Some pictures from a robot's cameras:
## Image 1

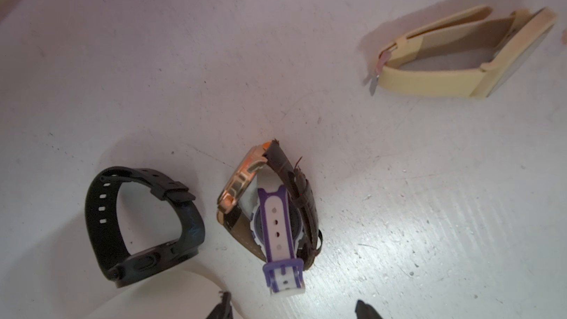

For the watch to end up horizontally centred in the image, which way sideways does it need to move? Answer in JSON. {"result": "right"}
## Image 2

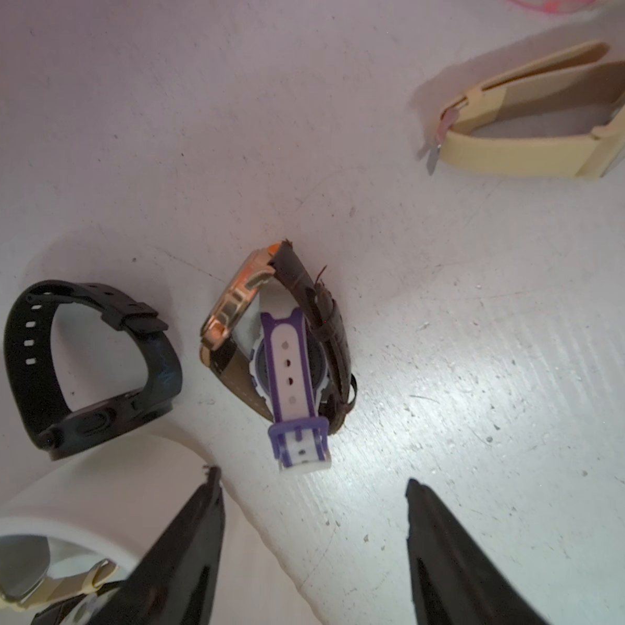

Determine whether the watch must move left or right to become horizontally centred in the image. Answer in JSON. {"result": "right"}
